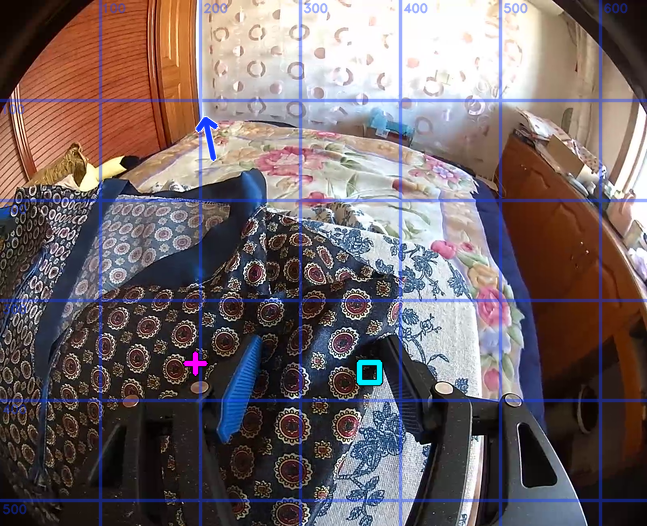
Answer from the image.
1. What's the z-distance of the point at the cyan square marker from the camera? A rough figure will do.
10 centimetres
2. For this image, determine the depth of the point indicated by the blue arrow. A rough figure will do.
170 centimetres
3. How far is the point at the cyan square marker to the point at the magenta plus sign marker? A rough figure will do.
9 centimetres
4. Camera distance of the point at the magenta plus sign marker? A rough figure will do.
12 centimetres
